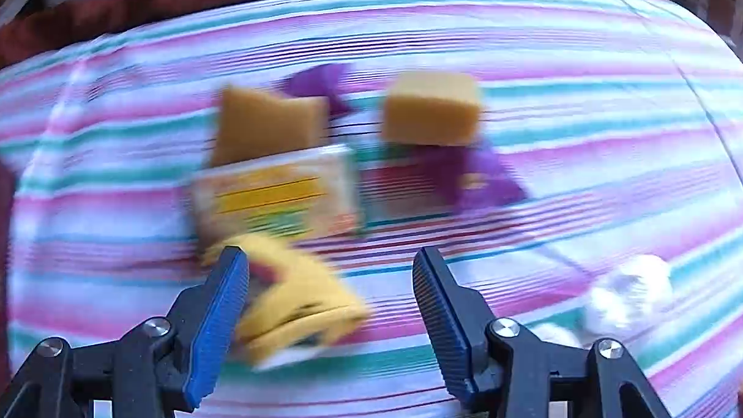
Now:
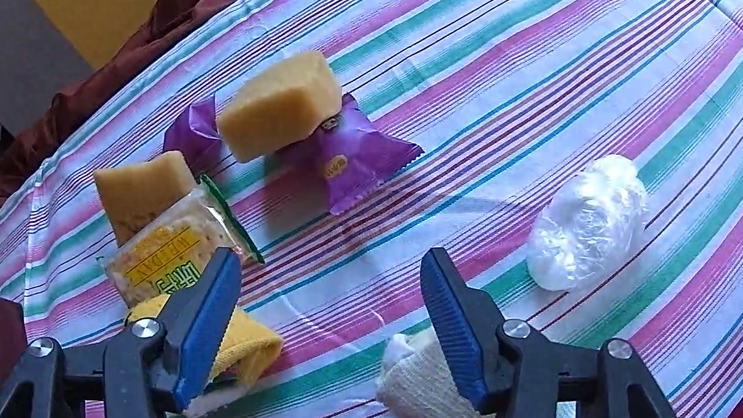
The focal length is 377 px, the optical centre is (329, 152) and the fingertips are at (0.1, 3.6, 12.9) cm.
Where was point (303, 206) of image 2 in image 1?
[418, 201]
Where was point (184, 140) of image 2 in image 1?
[318, 92]
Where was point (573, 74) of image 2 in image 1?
[637, 188]
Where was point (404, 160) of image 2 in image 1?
[517, 198]
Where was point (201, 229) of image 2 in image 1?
[325, 185]
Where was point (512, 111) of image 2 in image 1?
[592, 195]
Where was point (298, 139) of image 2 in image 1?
[444, 144]
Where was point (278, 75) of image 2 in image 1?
[451, 84]
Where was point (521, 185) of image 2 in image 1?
[586, 253]
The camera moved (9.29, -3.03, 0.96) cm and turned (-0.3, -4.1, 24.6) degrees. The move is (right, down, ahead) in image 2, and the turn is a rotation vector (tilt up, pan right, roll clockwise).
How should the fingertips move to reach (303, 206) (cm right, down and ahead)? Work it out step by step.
Same point in image 1: (418, 201)
Lens distortion: small
Corrected for the turn = (418, 201) rotated by (0.3, 4.1, -24.6) degrees = (458, 152)
Shift in x = 458 - 303 = 155 px
Pixels from centre = 458 - 329 = 129 px
Depth = (focal length * move right - pixels from centre * move ahead) / shift = (377 * 9.29 - 129 * 0.96) / 155 = (3502.33 - 123.84) / 155 = 3378.49 / 155 = 21.8 cm
Right of the camera = (x - centre x) * depth / focal length = (303 - 329) * 21.8 / 377 = -1.5 cm
Down from the camera = (y - centre y) * depth / focal length = (206 - 152) * 21.8 / 377 = 3.1 cm
Offset = (right, down, depth) - fingertips = (-1.5, 3.1, 21.8) - (0.1, 3.6, 12.9) = (-1.6, -0.5, 8.9) cm
Between the fingers? no
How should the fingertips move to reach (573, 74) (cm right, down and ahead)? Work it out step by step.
Same point in image 1: (637, 188)
Lens distortion: too large to triangulate
Estimated depth ≈ 18.8 cm
Right of the camera ≈ 14.6 cm
Down from the camera ≈ -4.7 cm
Offset = (right, down, depth) - fingertips = (14.6, -4.7, 18.8) - (0.1, 3.6, 12.9) = (14.5, -8.3, 5.9) cm
Between the fingers? no
